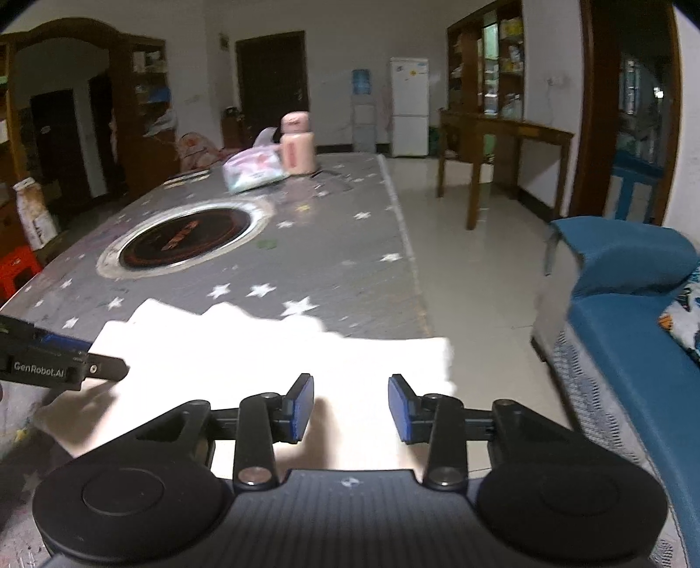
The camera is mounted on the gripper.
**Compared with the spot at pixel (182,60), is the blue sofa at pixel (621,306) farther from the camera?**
No.

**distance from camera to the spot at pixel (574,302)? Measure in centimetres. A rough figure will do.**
78 cm, roughly.

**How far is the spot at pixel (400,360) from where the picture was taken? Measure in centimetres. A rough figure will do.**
Its depth is about 20 cm.

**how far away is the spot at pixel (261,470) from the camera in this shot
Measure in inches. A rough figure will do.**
It's about 2 in away.

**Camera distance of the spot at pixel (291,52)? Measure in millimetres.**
I'd say 3569 mm.

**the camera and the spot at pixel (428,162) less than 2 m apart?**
No.

